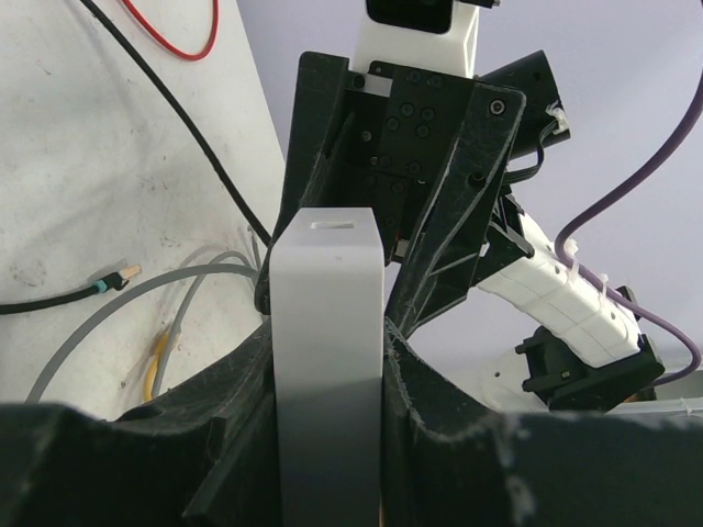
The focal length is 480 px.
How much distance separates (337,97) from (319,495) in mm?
168

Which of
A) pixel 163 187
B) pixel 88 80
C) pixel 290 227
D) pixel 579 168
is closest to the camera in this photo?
pixel 290 227

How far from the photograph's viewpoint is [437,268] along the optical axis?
0.687 ft

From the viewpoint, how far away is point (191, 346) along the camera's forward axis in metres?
0.462

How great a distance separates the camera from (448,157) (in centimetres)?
20.7

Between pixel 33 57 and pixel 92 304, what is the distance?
0.182m

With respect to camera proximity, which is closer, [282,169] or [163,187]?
[163,187]

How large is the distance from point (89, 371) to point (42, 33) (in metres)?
0.251

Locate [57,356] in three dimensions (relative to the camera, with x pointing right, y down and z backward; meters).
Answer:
(-0.200, 0.063, -0.318)

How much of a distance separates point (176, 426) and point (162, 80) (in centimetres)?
49.9

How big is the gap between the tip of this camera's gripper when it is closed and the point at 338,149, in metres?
0.104

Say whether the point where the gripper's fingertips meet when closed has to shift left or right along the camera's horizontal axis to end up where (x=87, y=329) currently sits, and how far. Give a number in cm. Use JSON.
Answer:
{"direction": "left", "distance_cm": 18.8}

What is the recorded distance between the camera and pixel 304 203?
0.203 metres

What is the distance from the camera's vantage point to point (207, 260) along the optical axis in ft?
1.685

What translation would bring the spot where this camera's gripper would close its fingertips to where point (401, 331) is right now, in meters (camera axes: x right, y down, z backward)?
(0.025, 0.008, -0.036)

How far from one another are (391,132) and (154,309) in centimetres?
29.1

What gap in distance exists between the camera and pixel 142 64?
450 mm

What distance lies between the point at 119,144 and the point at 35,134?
0.275 ft

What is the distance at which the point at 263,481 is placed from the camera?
91 millimetres

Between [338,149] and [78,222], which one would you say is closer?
[338,149]

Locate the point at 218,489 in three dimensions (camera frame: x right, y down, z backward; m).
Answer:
(-0.017, 0.030, -0.061)

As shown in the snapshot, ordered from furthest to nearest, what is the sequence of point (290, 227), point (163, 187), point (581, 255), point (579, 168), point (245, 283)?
1. point (581, 255)
2. point (579, 168)
3. point (245, 283)
4. point (163, 187)
5. point (290, 227)

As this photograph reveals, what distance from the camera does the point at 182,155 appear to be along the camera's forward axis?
49.8 cm

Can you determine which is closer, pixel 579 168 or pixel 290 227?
pixel 290 227

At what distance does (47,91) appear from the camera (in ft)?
1.124

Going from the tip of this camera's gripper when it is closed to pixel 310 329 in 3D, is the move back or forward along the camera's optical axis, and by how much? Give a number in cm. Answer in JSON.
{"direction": "back", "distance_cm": 5.4}

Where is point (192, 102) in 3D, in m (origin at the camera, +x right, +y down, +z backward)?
(-0.178, -0.181, -0.533)
